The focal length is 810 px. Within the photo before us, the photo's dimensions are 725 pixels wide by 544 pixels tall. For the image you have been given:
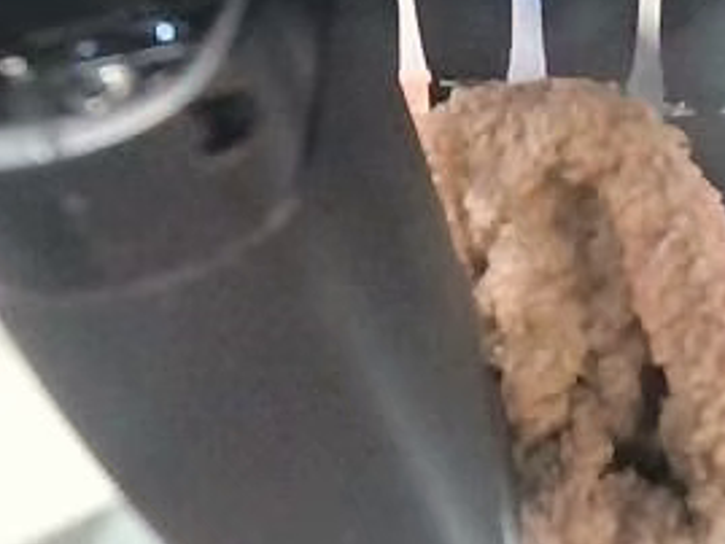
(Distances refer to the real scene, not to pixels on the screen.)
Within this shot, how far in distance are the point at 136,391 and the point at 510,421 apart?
40mm

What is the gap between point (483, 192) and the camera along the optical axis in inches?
3.50

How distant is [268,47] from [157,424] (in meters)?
0.034

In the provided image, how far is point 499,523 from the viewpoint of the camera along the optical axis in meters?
0.088

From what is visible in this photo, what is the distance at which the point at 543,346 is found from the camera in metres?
0.087

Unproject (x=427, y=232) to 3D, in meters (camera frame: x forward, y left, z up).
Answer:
(0.073, -0.006, 0.004)

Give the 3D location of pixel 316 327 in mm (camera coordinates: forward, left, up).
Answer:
(67, 3, -4)

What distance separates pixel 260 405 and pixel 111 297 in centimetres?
1.5

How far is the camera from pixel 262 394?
7.1 cm

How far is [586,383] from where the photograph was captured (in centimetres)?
8.9

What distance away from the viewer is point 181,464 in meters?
0.076

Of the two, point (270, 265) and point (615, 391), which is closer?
point (270, 265)

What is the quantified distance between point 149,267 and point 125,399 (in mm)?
14

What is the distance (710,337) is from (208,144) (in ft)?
0.182

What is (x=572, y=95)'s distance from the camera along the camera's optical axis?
0.286 feet

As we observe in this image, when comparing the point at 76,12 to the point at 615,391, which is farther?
the point at 615,391

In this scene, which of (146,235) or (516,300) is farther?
(516,300)

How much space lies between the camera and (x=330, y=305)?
6.7 cm

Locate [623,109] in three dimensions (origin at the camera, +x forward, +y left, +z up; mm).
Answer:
(86, -29, 18)

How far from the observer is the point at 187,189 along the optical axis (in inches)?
2.36

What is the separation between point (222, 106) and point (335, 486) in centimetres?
3.8
